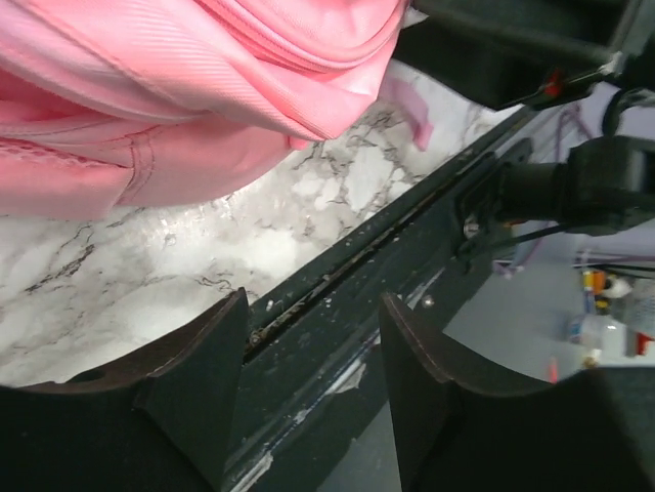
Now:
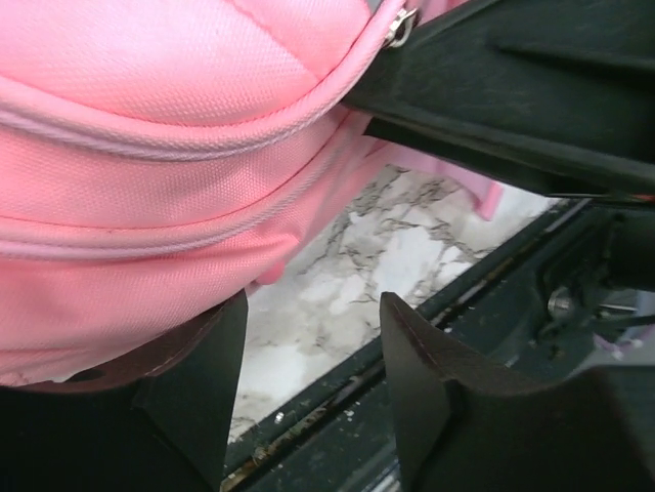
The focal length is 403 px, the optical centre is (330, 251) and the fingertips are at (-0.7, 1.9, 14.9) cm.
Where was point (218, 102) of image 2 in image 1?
out of view
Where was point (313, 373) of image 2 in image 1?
[302, 259]
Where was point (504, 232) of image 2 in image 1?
[432, 163]
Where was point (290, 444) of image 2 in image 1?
[281, 327]
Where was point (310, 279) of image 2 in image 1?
[301, 175]
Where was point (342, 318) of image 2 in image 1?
[323, 214]
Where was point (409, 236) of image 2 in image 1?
[370, 153]
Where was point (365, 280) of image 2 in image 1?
[340, 184]
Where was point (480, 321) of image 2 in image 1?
[418, 235]
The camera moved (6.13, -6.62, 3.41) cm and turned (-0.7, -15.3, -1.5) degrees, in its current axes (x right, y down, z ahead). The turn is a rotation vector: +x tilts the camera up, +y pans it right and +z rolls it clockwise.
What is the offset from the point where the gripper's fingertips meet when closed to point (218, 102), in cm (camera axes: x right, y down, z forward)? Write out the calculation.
Same point in image 1: out of view, so can't triangulate
Depth by eye ≈ 8.0 cm
Right of the camera = (x − centre x) × depth / focal length = (218 − 330) × 8.0 / 403 = -2.2 cm
Down from the camera = (y − centre y) × depth / focal length = (102 − 251) × 8.0 / 403 = -3.0 cm
Offset = (right, down, depth) − fingertips = (-2.2, -3.0, 8.0) − (-0.7, 1.9, 14.9) = (-1.5, -4.9, -6.9) cm
Between the fingers? no
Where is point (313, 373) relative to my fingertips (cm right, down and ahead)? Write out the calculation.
Same point in image 1: (302, 259)
Lens distortion: small
Corrected for the turn = (302, 259) rotated by (0.7, 15.3, 1.5) degrees = (411, 255)
Parallax in y = 255 − 373 = -118 px
Pixels from centre = 255 − 251 = 4 px
Depth = (focal length × move down − pixels from centre × move ahead) / parallax = (403 × (-6.62) − 4 × 3.41) / (-118) = (-2667.86 − 13.64) / (-118) = -2681.5 / (-118) = 22.7 cm
Right of the camera = (x − centre x) × depth / focal length = (313 − 330) × 22.7 / 403 = -1.0 cm
Down from the camera = (y − centre y) × depth / focal length = (373 − 251) × 22.7 / 403 = 6.9 cm
Offset = (right, down, depth) − fingertips = (-1.0, 6.9, 22.7) − (-0.7, 1.9, 14.9) = (-0.3, 5.0, 7.8) cm
Between the fingers? no
